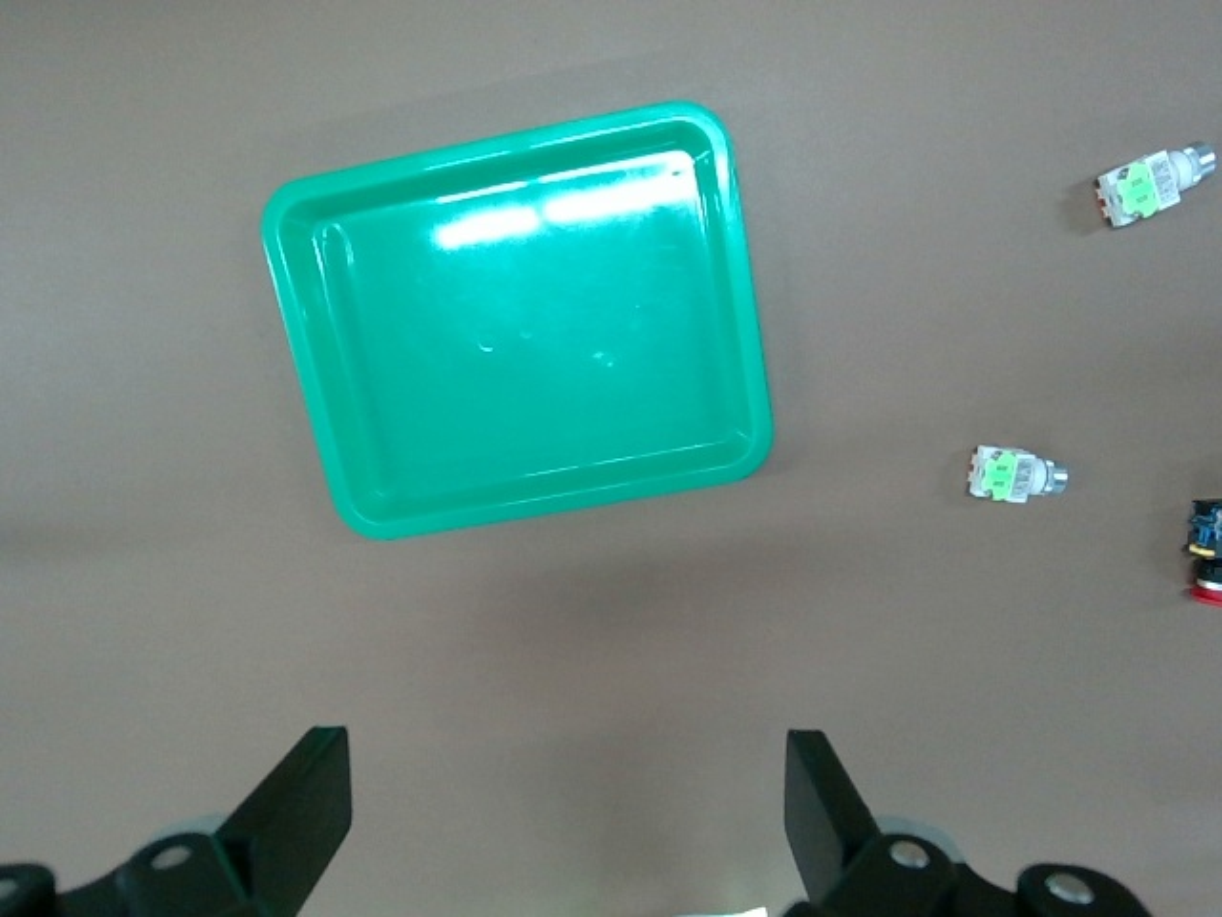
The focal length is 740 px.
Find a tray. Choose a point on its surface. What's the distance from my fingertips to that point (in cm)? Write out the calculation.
Where the fingertips would meet: pixel (570, 746), depth ≈ 16.4 cm
Tray: pixel (520, 310), depth ≈ 54.9 cm
Ahead = object depth − fingertip depth = 54.9 − 16.4 = 38.5 cm
Right of the fingertips ≈ -6.1 cm
Down from the fingertips ≈ -17.8 cm
Total distance = √(ahead² + right² + down²) = √(38.5² + (-6.1)² + (-17.8)²) = 42.9 cm
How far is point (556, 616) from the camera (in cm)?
60.0
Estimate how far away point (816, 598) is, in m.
0.588
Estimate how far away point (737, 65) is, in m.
0.508
